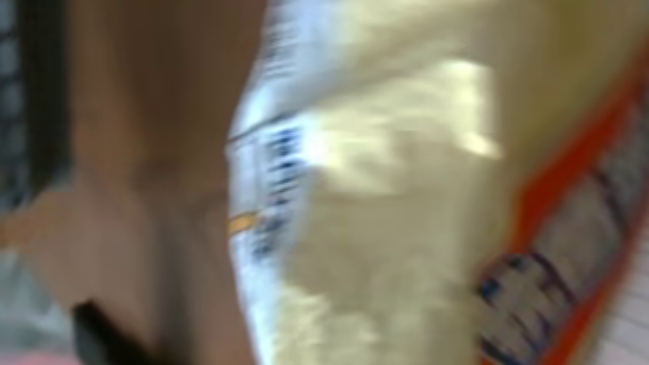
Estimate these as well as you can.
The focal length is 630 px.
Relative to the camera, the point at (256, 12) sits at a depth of 33.1 cm.
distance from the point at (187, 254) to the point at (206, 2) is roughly 17.4 cm
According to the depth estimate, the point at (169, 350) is 50.1 cm from the camera.
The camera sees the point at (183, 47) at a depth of 40.0 cm.
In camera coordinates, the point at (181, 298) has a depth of 46.6 cm.
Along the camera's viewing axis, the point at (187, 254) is 44.4 cm out.
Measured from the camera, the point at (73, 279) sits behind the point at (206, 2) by 31.3 cm.
